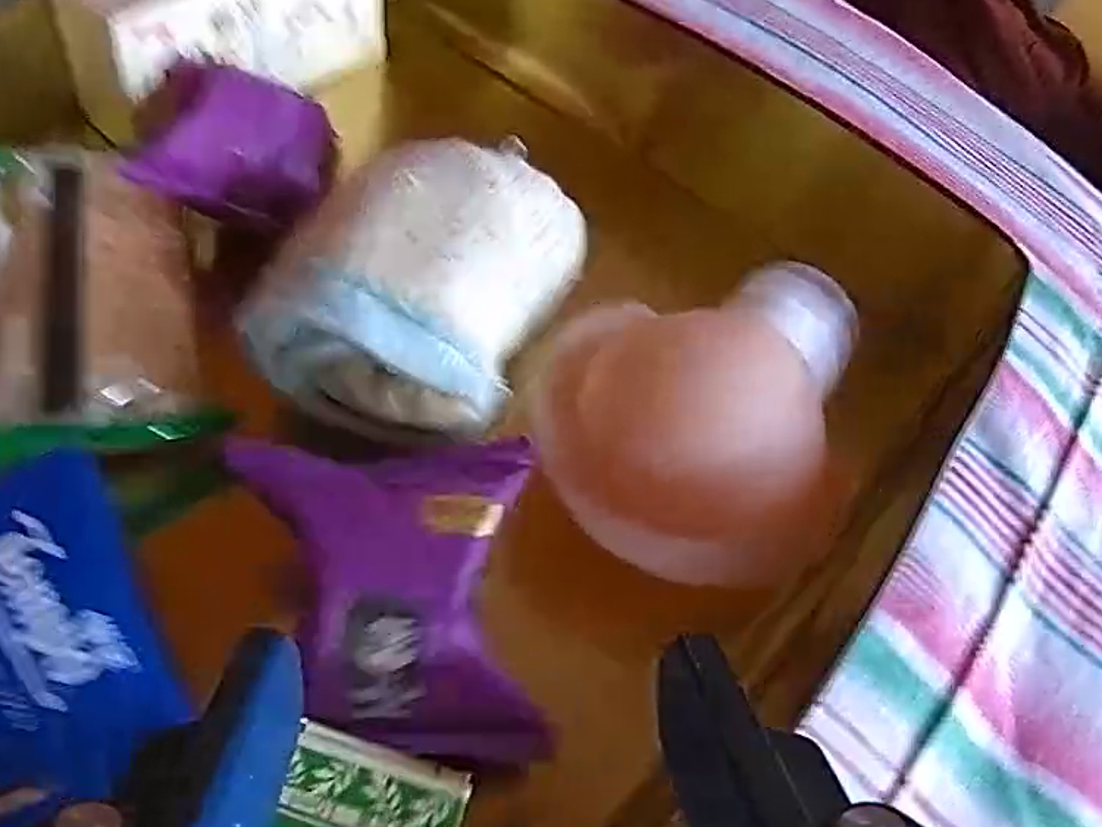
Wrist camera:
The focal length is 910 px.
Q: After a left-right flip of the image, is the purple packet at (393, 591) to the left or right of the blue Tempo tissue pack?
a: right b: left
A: b
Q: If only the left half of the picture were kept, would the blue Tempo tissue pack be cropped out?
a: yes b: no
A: b
